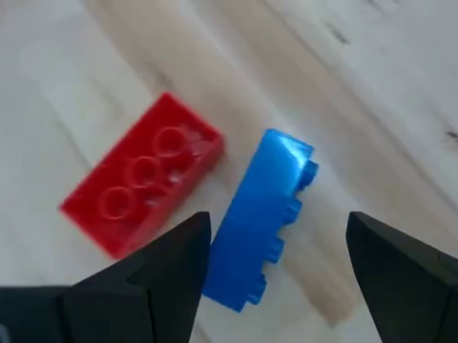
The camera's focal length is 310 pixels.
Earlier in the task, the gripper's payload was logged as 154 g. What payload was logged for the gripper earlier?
154 g

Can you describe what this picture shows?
A red and a blue toy brick lie on a pale, streaked surface, with dark gripper fingers at the bottom of the view.

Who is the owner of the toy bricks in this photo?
I can't tell who owns them from the photo.

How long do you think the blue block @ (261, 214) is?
Best guess, 6.3cm.

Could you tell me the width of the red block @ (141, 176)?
Close to 3.5cm.

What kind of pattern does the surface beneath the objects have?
It has a pale, wood-like pattern with tan and grey streaks.

